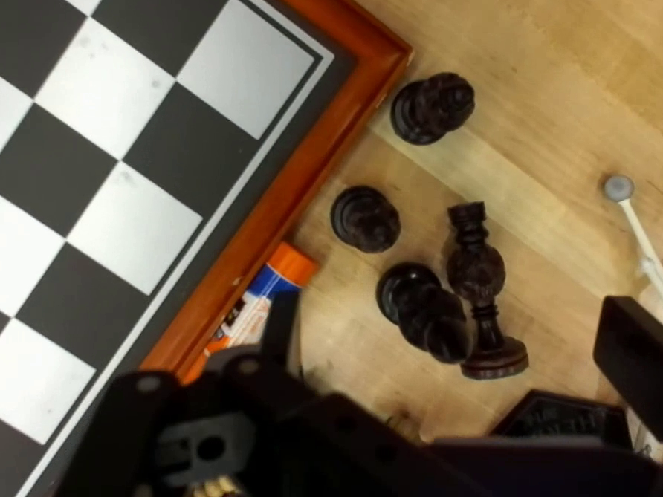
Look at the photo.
1. distance from pixel (x=454, y=143) to pixel (x=290, y=223) in mm?
84 mm
2. distance camera pixel (x=454, y=143)
Give it in mm.
249 mm
3. Report the depth value at pixel (x=243, y=489). Give it in mm.
111 mm
